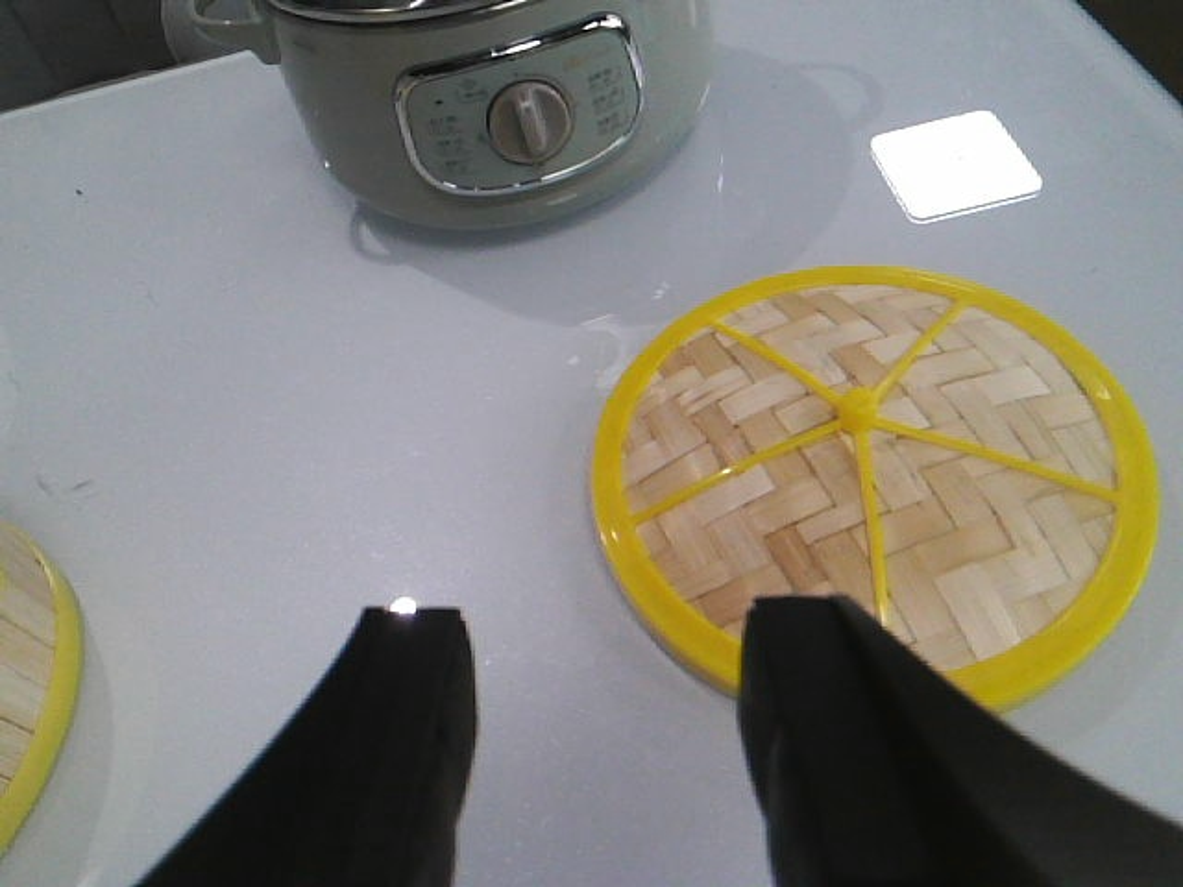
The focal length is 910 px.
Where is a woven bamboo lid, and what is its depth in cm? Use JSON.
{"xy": [893, 438], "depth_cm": 35.6}
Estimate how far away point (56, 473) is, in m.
0.468
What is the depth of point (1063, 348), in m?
0.389
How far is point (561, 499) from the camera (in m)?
0.410
